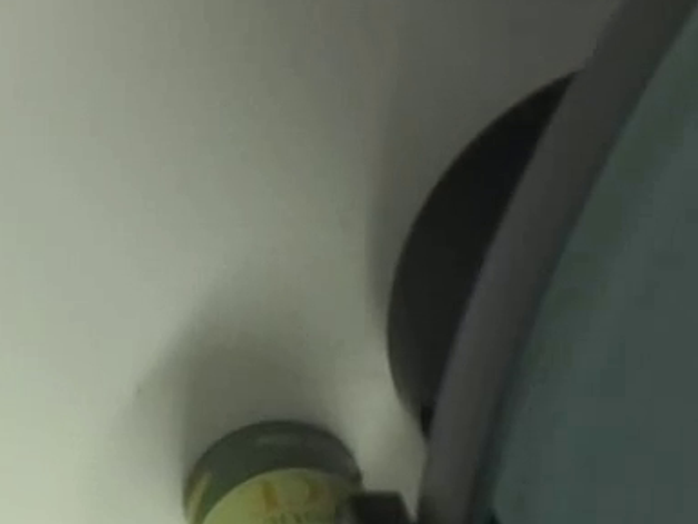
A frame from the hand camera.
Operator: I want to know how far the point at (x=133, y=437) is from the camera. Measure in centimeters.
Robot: 30.9 centimeters
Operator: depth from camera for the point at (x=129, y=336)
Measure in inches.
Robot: 11.6 inches
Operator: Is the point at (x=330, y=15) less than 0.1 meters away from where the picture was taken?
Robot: No
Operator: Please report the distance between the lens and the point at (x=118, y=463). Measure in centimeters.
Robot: 31.1 centimeters
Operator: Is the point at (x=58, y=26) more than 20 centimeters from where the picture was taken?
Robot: Yes
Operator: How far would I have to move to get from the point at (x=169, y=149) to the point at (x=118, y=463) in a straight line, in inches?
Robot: 3.2 inches
